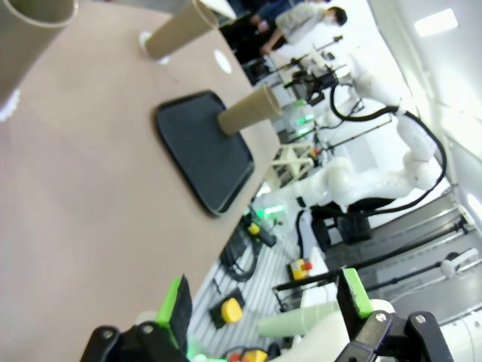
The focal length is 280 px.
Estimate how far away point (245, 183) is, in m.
0.717
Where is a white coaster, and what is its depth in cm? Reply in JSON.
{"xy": [144, 35], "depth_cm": 57.0}
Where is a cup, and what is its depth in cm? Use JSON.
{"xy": [260, 105], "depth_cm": 67.1}
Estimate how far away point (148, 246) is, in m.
0.388
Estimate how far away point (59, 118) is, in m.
0.319
